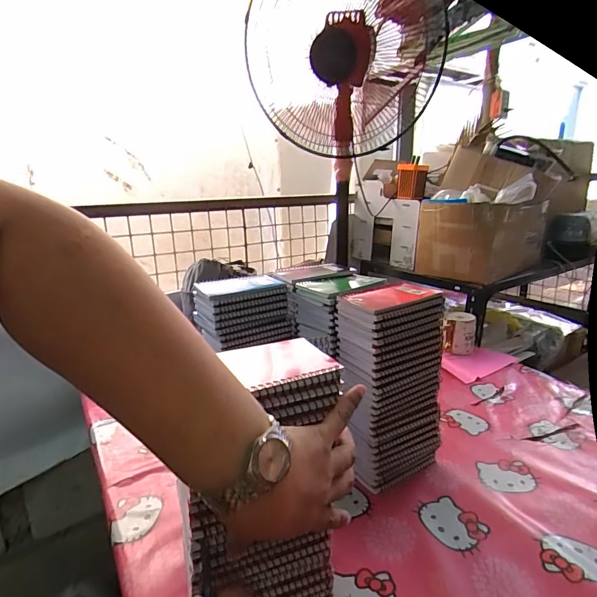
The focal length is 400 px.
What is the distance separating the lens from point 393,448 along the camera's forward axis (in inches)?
23.15

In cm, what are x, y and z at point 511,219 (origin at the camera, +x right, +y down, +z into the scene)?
(57.1, -21.2, 107.6)

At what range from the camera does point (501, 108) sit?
1694mm

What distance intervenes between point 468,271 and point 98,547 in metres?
1.211

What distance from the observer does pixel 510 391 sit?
2.808ft

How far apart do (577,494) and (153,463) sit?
641 mm

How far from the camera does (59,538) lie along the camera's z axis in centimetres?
102.8

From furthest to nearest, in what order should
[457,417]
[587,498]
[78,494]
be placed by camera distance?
[78,494]
[457,417]
[587,498]

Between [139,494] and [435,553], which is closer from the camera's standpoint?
[435,553]

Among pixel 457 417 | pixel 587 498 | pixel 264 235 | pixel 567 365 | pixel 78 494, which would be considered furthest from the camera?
pixel 567 365

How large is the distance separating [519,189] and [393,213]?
376mm

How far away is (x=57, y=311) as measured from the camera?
9.32 inches

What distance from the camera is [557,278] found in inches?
64.85

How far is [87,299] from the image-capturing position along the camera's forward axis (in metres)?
0.236

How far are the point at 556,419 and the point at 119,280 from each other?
0.811 m

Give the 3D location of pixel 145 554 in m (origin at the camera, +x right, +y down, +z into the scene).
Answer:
(-0.189, 0.316, 0.494)

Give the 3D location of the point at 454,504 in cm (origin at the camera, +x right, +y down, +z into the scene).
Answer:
(22.0, 29.1, 56.5)

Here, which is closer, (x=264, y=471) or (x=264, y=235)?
(x=264, y=471)

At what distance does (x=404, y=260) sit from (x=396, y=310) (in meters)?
0.801

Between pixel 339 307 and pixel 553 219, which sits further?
pixel 553 219

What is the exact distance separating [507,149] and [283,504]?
45.36 inches

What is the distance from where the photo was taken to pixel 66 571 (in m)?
1.022

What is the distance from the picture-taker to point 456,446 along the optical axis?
2.240 ft
